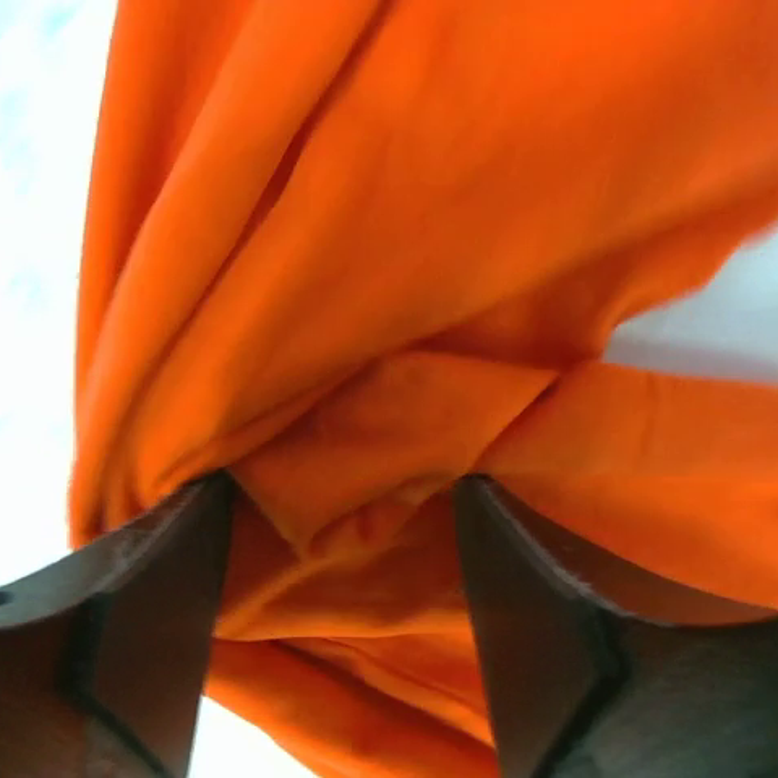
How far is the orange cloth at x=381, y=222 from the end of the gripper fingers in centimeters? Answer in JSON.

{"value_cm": 6.0}

